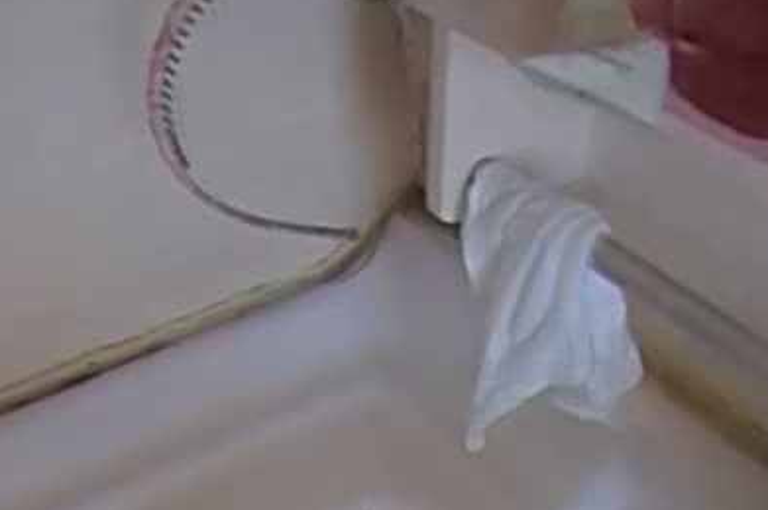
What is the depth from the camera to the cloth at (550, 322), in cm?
56.5
